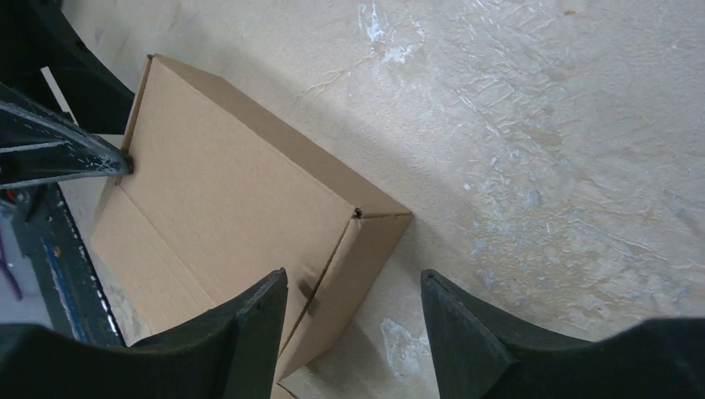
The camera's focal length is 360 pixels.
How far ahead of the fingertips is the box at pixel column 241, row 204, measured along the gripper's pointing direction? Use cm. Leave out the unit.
4.0

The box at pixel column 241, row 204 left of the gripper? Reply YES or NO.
YES.

